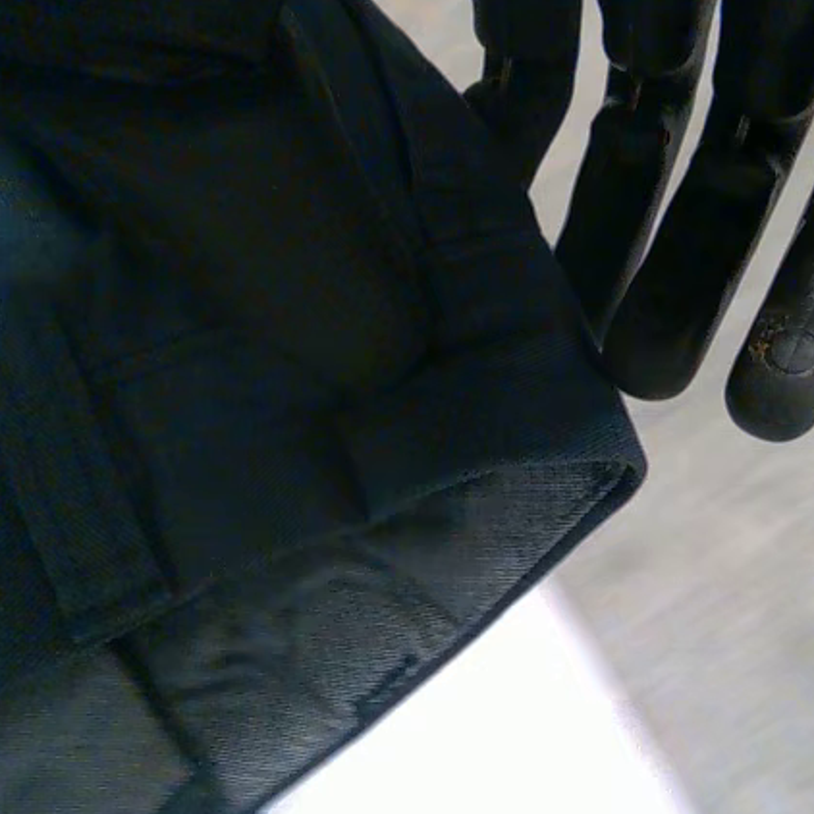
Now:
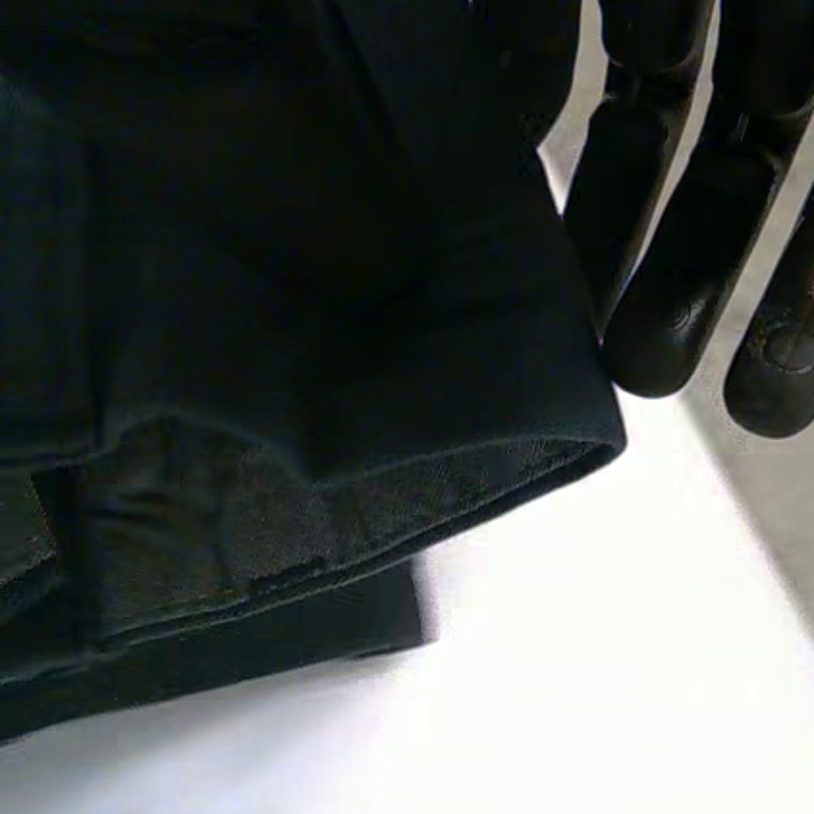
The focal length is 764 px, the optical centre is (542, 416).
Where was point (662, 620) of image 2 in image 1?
out of view
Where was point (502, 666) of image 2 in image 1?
out of view
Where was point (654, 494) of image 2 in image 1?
[538, 805]
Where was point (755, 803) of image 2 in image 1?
out of view
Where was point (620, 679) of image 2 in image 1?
out of view
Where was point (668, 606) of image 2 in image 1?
out of view
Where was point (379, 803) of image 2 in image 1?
out of view
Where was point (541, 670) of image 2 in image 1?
out of view
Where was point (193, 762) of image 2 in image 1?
out of view
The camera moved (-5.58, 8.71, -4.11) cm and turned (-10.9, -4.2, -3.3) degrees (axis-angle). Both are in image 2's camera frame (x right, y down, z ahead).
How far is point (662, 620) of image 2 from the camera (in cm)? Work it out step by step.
Same point in image 1: out of view, so can't triangulate
Estimated depth ≈ 43.7 cm
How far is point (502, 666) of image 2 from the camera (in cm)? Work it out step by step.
Same point in image 1: out of view, so can't triangulate
Estimated depth ≈ 30.6 cm
